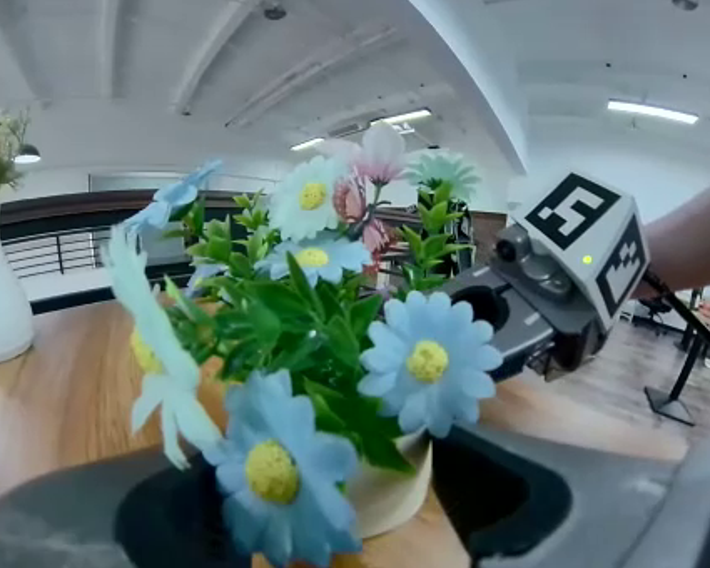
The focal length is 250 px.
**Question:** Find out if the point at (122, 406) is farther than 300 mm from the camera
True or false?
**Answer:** false

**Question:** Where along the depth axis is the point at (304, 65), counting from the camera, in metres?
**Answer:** 3.10 m

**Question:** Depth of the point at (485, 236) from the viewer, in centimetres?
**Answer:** 453 cm

